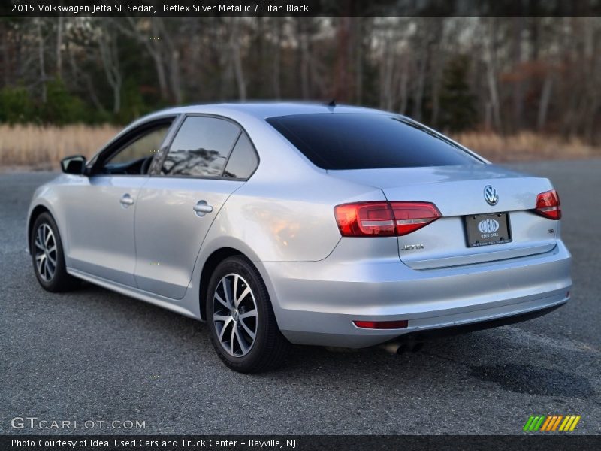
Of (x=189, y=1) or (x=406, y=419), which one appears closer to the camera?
(x=406, y=419)

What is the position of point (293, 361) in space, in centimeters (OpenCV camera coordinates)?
(-5, 86, 470)

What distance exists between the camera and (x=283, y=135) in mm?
4566

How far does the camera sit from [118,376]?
4395mm

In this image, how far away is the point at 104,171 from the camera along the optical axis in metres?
6.11

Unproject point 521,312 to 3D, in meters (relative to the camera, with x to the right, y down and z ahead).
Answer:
(1.27, 0.50, 4.25)

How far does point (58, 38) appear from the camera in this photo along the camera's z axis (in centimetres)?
2091

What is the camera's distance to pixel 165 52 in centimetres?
4606

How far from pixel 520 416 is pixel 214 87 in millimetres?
45584

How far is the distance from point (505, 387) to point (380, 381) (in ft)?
2.35

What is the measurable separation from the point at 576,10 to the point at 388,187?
2008 inches

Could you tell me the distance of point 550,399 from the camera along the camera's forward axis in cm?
410

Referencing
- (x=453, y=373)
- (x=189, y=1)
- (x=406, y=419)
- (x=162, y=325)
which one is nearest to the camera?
(x=406, y=419)

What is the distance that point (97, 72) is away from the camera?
30.4m

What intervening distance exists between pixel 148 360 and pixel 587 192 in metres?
15.0

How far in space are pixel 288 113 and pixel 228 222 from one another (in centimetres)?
97

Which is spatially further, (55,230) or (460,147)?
(55,230)

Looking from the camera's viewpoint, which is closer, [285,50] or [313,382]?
[313,382]

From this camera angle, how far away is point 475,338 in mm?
5285

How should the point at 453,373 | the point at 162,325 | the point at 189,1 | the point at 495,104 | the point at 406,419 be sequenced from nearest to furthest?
the point at 406,419 < the point at 453,373 < the point at 162,325 < the point at 189,1 < the point at 495,104

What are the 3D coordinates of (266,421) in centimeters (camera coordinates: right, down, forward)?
(-17, 99, 376)

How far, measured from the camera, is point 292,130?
4664 mm

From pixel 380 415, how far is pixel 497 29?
5231 cm
